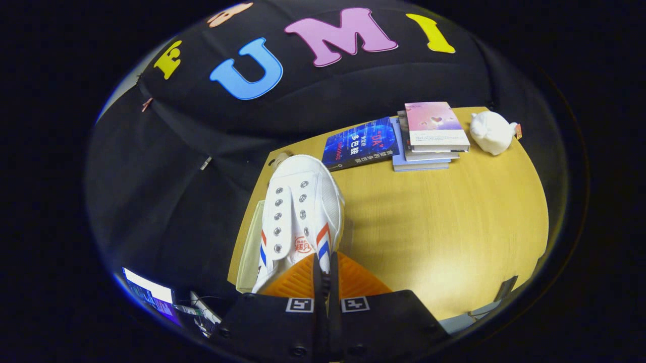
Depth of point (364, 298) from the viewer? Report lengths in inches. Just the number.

2.6

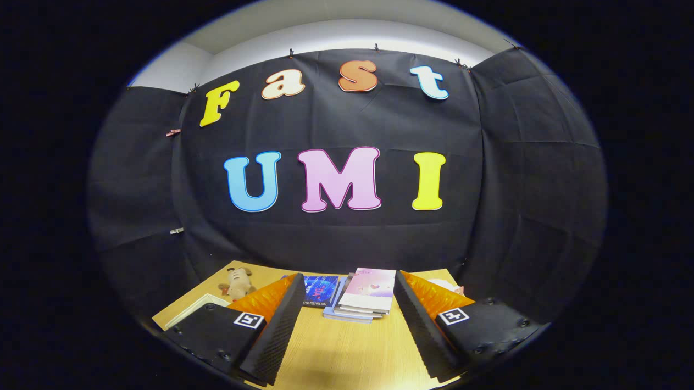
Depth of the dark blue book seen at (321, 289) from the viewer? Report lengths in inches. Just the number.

22.3

